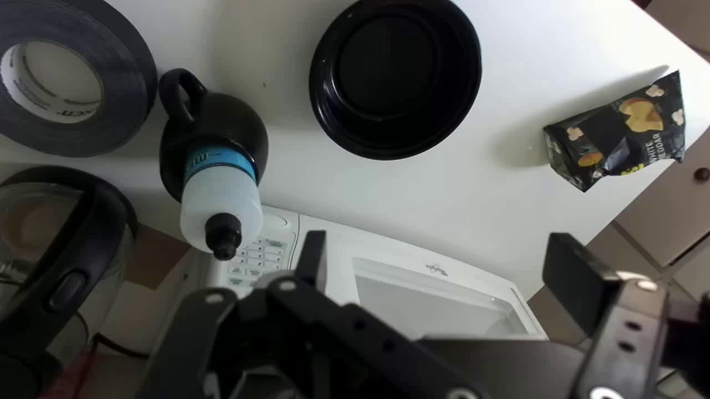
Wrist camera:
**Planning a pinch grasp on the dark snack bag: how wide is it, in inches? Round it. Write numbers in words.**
Four inches.

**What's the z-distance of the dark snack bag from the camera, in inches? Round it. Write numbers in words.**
Twenty inches.

